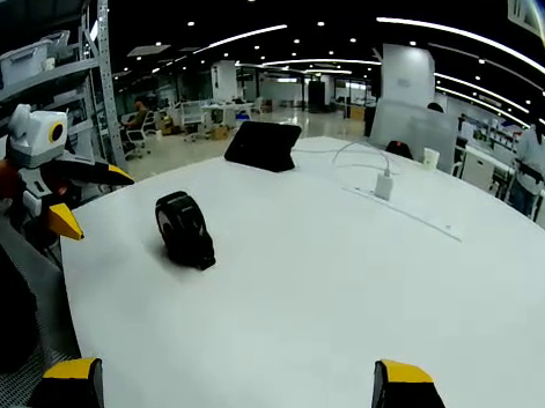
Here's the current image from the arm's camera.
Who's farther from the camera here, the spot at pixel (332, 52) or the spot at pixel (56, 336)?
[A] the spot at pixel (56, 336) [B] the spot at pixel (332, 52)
[B]
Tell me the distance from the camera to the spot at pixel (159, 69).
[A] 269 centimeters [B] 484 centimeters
[B]
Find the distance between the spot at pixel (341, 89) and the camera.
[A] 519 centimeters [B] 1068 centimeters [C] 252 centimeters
[A]
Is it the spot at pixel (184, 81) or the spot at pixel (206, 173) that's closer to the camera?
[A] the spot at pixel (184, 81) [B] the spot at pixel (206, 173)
[B]
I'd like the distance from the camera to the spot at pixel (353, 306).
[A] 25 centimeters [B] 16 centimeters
[A]
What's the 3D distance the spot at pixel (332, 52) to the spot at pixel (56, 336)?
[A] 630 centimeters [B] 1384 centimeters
[A]
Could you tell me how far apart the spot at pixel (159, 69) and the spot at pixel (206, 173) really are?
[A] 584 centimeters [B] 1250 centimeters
[A]
